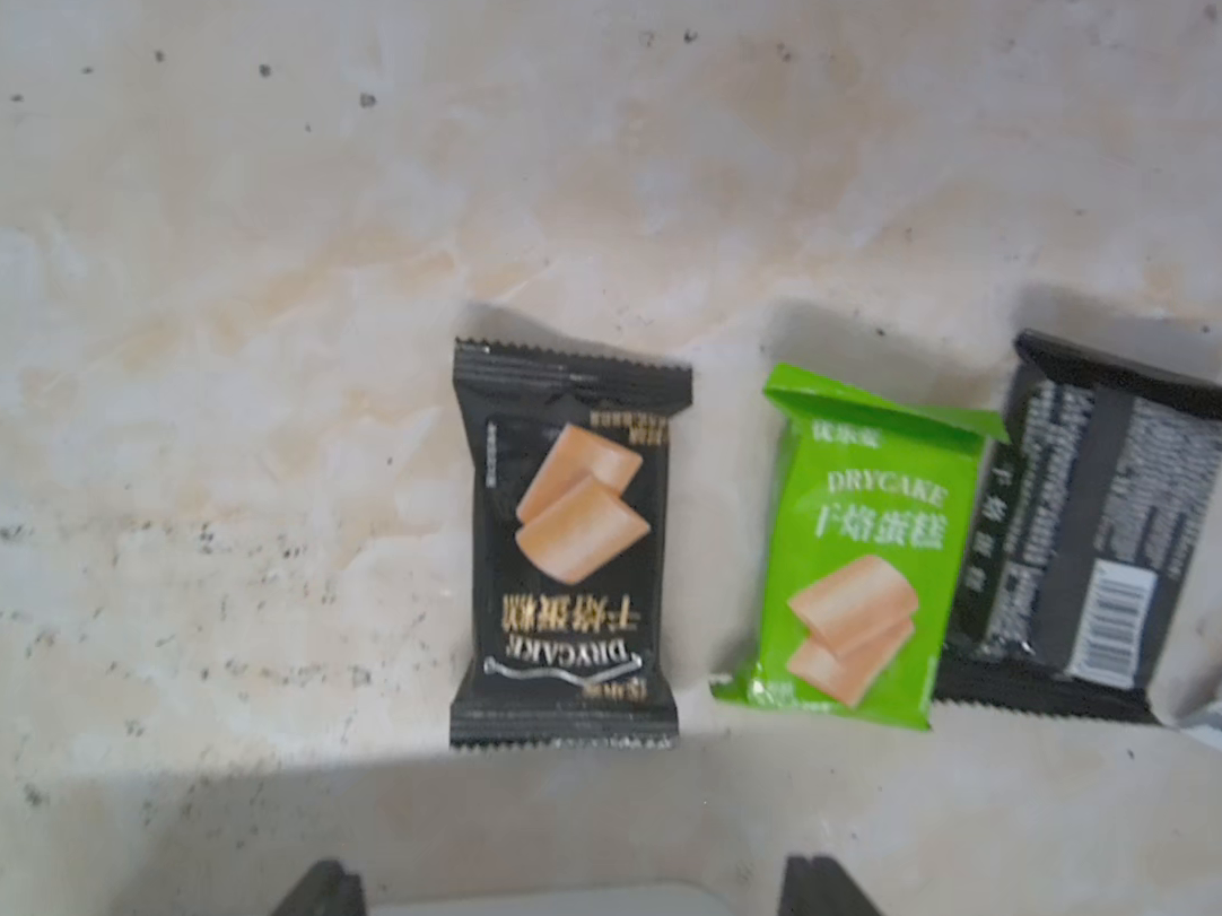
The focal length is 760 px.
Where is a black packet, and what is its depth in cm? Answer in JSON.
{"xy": [566, 678], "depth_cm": 17.6}
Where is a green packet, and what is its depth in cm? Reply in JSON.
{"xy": [875, 476], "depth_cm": 16.8}
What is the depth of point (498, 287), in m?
0.175
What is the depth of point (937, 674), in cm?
17.7
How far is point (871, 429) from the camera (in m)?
0.167
